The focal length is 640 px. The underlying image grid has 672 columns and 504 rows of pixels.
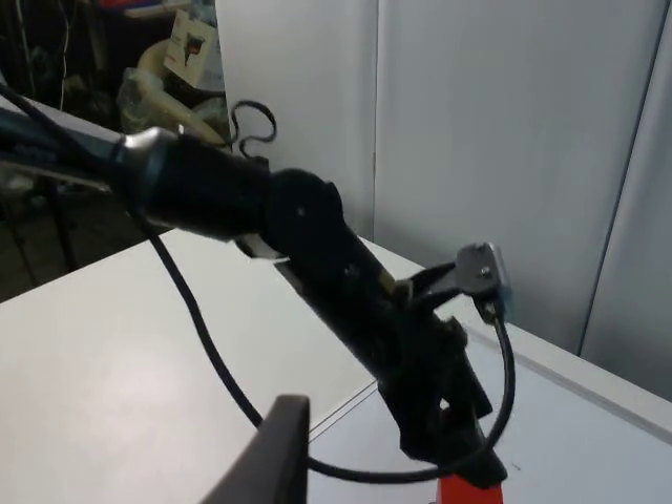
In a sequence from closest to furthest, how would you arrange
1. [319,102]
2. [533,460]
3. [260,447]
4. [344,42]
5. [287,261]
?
[260,447] < [287,261] < [533,460] < [344,42] < [319,102]

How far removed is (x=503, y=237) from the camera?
0.900 metres

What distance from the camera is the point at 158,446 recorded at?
0.691 metres

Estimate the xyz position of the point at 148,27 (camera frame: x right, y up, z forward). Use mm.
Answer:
(-704, 917, 2439)

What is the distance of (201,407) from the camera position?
0.737m

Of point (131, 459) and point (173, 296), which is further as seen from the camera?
point (173, 296)

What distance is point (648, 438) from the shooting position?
68.6cm

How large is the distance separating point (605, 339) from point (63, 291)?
75.5 cm

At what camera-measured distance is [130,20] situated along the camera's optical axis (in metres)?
2.564

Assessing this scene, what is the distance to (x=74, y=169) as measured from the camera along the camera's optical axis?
366 mm

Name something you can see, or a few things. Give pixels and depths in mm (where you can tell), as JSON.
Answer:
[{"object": "red cube", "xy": [462, 491]}, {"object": "grey partition wall", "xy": [505, 158], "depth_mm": 844}]

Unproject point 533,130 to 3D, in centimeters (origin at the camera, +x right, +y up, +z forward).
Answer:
(24.6, 17.3, 79.8)

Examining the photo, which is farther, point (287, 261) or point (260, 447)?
point (287, 261)

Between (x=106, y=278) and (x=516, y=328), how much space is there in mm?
595

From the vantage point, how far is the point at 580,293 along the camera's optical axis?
0.846 m

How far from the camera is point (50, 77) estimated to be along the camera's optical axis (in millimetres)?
2830

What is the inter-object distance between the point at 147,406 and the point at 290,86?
0.619m

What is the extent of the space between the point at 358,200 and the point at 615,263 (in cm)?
44.8
